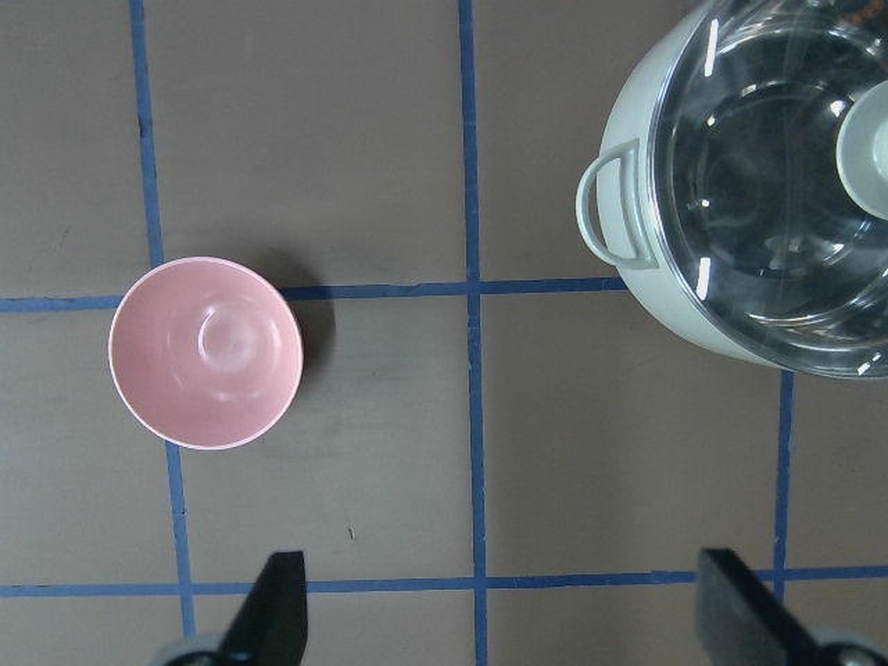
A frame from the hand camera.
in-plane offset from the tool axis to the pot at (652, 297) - right 0.121 m / up 0.054 m
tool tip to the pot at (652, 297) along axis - 0.265 m
